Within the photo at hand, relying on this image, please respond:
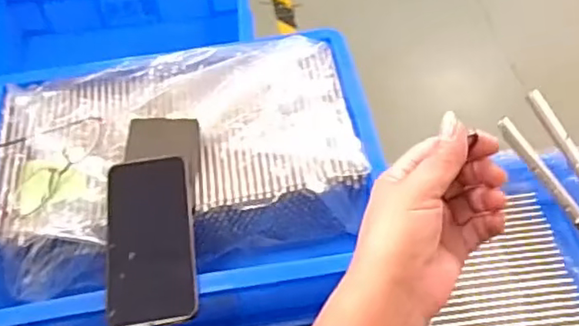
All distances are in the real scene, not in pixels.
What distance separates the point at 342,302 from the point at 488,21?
40.28 inches

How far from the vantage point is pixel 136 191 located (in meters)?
0.561

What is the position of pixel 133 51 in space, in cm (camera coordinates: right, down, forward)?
(-25.9, -18.5, 99.1)

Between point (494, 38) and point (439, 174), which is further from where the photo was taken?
point (494, 38)

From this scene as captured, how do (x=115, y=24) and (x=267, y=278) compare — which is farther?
(x=115, y=24)

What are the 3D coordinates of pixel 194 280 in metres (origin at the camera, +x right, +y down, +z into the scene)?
(-0.081, 0.100, 0.515)

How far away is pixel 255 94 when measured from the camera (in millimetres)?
653

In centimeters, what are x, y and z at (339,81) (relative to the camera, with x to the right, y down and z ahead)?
(5.6, -9.1, 66.9)

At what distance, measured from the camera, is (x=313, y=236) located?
623 mm

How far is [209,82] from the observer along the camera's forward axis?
2.161ft

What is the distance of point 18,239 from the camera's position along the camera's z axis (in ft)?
1.892

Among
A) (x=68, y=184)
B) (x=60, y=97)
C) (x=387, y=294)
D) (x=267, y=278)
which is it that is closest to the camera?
(x=387, y=294)

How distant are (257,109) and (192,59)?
3.58 inches

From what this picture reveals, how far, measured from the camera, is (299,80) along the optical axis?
0.663 metres

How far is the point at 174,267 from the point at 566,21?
4.226 ft

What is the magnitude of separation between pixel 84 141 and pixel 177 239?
18.6 cm

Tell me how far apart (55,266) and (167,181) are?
0.479 ft

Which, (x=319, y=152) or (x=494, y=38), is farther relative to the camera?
(x=494, y=38)

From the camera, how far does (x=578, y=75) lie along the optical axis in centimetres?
134.7

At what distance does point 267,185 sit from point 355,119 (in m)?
0.116

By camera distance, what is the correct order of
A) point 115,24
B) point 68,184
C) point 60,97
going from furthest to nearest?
1. point 115,24
2. point 60,97
3. point 68,184

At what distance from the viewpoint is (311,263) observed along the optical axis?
1.829 ft

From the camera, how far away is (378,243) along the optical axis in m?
0.363
